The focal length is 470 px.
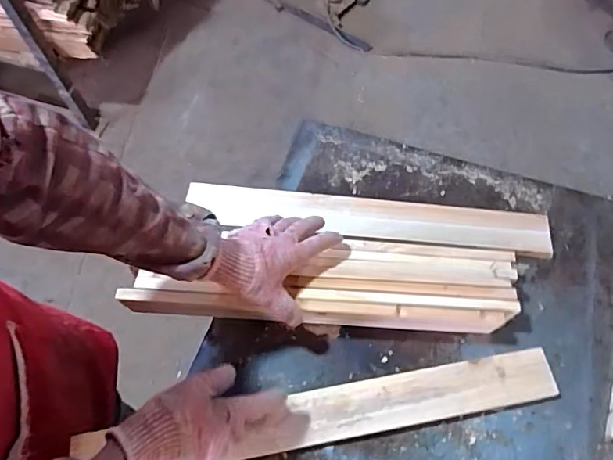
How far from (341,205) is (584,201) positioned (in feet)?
1.282

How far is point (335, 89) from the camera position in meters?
1.714

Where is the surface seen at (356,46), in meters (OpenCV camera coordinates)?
(0.189, -0.693, 1.752)

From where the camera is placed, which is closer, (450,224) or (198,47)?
(450,224)

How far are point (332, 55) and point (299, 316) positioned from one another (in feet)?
4.567

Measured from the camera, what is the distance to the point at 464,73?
1.711m

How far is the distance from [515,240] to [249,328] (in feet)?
1.353

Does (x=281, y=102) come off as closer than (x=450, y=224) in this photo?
No

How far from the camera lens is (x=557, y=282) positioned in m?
0.672

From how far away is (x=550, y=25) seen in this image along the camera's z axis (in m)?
1.815

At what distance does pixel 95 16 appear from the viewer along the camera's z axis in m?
1.313

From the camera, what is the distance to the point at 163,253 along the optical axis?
504 mm

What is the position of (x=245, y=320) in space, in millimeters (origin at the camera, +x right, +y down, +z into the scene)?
(-83, 124, 663)

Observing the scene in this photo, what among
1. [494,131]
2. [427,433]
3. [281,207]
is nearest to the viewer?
[427,433]

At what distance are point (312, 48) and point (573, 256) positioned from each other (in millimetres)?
1342

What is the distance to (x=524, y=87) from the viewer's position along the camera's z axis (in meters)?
1.671

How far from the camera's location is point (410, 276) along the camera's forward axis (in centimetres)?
62.2

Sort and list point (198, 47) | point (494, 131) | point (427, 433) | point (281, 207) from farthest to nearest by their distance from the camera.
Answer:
point (198, 47) > point (494, 131) > point (281, 207) > point (427, 433)

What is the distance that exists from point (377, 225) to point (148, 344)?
819mm

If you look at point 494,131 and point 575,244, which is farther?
point 494,131

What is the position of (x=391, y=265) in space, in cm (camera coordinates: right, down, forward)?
(11.5, 4.8, 63.0)

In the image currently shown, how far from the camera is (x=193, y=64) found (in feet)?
5.777

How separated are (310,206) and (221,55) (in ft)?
4.088
